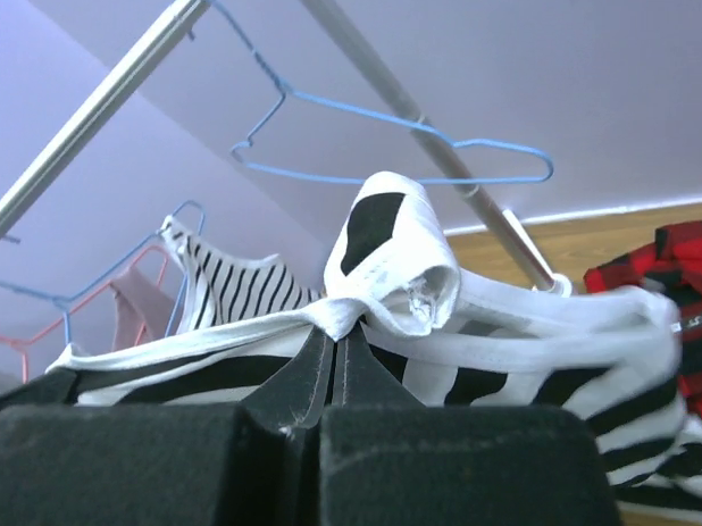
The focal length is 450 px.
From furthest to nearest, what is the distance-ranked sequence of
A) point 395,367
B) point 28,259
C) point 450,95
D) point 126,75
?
point 28,259 → point 450,95 → point 126,75 → point 395,367

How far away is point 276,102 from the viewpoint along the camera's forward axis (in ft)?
2.369

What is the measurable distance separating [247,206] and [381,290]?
2.704 ft

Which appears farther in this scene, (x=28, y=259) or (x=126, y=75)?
(x=28, y=259)

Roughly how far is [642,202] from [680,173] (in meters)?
0.067

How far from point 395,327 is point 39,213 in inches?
28.23

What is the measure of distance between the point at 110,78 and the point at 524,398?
36.5cm

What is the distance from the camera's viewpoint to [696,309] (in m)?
0.478

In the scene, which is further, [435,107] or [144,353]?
[435,107]

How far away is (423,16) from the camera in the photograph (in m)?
0.517

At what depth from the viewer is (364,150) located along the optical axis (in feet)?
2.445

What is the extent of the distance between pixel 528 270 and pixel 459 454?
57.2cm

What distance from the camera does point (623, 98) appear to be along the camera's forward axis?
19.81 inches

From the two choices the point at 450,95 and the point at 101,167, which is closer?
the point at 450,95

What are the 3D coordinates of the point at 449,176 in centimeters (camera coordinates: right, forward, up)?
(10.0, 45.3, 8.8)

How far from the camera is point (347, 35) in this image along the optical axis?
34.8 cm

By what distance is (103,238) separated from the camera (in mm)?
725

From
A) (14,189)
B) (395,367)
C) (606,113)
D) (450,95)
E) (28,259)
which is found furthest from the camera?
(28,259)

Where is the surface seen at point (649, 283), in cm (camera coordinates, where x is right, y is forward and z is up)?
(35.4, 51.7, -2.4)

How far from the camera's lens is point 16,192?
0.385 metres

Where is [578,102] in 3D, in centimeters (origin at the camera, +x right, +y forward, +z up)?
(27.3, 52.7, 19.2)

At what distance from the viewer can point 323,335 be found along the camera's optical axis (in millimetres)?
123

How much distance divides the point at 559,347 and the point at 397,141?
1.902 ft
